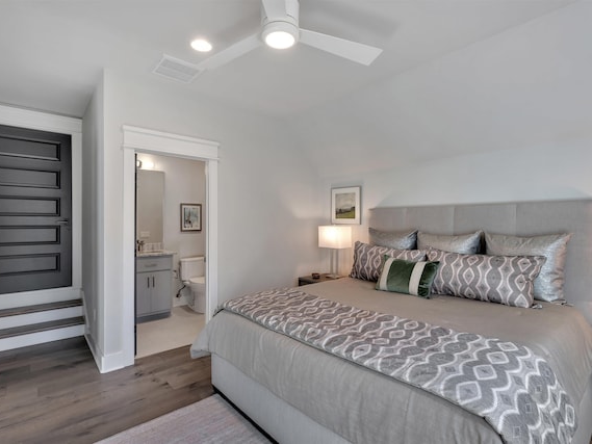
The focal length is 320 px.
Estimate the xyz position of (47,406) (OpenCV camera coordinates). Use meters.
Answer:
(-1.77, 1.31, 2.26)

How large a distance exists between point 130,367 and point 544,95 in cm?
405

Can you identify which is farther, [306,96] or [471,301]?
[306,96]

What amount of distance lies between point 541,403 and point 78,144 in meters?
4.85

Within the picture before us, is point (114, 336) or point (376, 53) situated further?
point (114, 336)

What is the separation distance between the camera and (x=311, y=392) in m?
1.59

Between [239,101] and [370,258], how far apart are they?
2.16 metres

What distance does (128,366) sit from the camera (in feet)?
9.41

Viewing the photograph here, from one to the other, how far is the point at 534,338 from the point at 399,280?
3.63ft

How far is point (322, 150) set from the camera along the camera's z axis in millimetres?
4184

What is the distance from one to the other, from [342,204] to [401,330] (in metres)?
2.69

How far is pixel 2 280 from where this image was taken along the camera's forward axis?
356 centimetres

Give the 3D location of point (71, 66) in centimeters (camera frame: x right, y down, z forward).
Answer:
(-186, -129, 264)

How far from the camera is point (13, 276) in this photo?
11.9 feet

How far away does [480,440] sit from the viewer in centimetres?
108

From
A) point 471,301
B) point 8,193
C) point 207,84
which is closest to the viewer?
point 471,301

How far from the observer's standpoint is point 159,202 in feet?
15.4

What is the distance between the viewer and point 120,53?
2.45 m

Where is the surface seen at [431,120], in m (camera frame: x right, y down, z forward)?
(1.28, -0.96, 3.05)

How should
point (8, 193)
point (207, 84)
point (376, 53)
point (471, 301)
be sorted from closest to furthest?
1. point (376, 53)
2. point (471, 301)
3. point (207, 84)
4. point (8, 193)

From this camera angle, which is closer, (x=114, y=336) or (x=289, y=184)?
(x=114, y=336)

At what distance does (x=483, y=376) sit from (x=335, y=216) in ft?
10.7

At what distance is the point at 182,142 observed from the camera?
10.4 feet
